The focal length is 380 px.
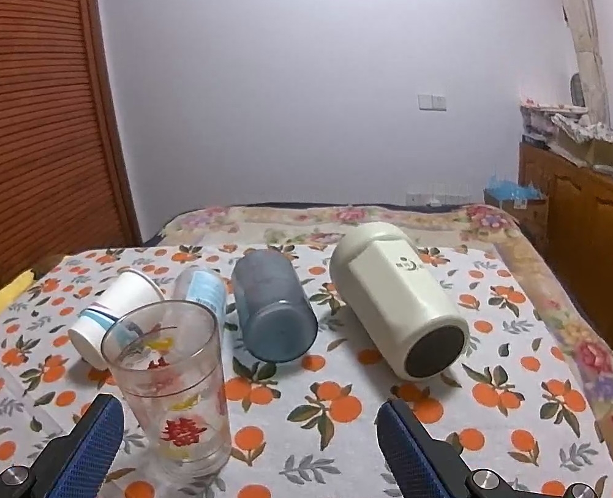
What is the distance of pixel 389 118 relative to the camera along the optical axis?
7.059 feet

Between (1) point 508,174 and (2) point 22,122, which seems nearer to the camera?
(2) point 22,122

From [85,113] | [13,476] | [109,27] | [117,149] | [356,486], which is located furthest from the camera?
[109,27]

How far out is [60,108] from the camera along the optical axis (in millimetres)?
999

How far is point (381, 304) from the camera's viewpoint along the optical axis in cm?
29.1

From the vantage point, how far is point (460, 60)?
76.68 inches

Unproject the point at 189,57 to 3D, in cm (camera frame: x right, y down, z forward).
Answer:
(-67.6, -122.0, 206.4)

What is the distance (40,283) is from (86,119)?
3.090ft

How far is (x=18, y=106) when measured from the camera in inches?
31.60

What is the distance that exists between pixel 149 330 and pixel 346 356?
181mm

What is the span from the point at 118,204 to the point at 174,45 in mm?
1304

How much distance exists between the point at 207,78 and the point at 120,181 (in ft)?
3.572

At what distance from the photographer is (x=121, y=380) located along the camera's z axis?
0.165 meters

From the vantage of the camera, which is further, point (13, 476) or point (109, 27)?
point (109, 27)

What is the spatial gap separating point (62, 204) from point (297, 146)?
151.6 cm

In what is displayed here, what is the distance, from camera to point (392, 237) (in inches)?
13.59

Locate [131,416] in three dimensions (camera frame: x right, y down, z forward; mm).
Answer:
(-137, 132, 254)

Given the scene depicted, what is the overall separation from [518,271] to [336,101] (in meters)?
1.532

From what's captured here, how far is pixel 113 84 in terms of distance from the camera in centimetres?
213.8

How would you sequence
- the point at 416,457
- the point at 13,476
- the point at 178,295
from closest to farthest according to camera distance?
the point at 13,476
the point at 416,457
the point at 178,295

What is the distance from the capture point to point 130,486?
0.194 metres

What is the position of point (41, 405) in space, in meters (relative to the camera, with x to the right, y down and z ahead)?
(-0.233, 0.135, 0.252)

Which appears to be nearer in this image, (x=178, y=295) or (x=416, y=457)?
(x=416, y=457)
